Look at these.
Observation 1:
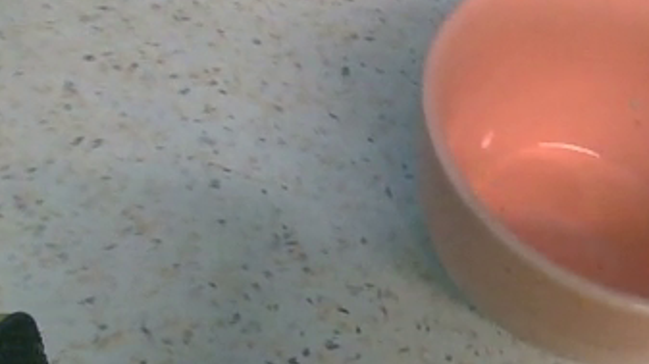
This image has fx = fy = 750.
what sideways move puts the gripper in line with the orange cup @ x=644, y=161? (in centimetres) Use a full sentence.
Laterally, the orange cup @ x=644, y=161 lies away from the gripper tips by 8.0 cm right.

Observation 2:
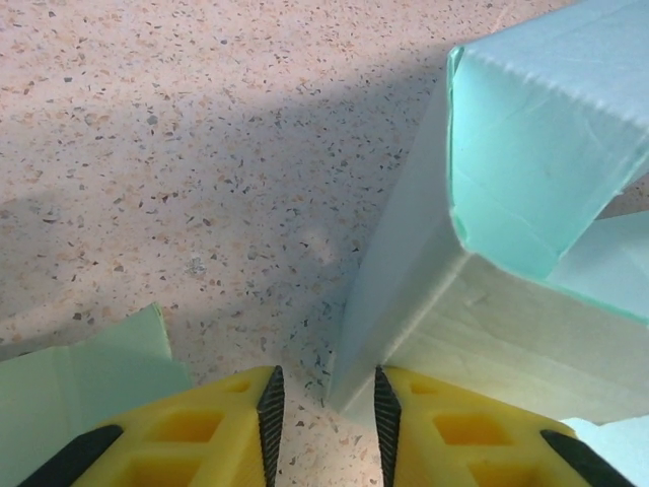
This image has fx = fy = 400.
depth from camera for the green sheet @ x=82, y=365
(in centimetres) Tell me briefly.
The scene depth at the green sheet @ x=82, y=365 is 11.8 cm.

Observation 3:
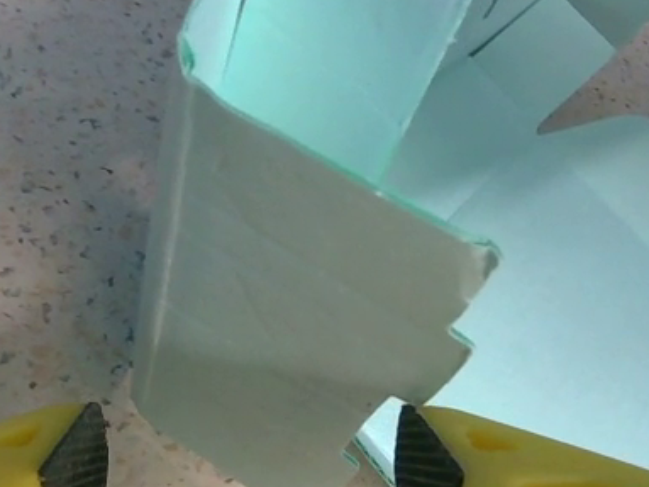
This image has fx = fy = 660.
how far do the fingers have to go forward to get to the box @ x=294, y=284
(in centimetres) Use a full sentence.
Along the gripper's pointing direction, the box @ x=294, y=284 lies ahead of the fingertips by 0.6 cm.

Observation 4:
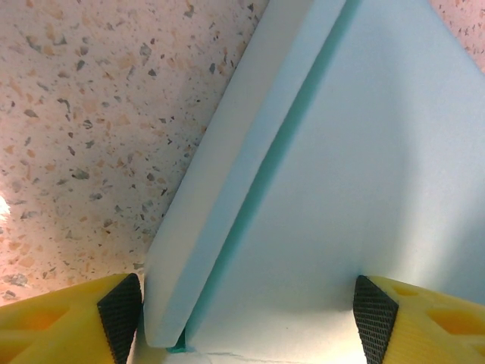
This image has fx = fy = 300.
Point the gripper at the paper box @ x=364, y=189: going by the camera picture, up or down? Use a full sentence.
Seen from the hand camera, aiming at the paper box @ x=364, y=189 calls for a shift up.

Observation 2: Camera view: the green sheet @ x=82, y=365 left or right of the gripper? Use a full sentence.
Aligning the TCP with the green sheet @ x=82, y=365 requires a shift to the left.

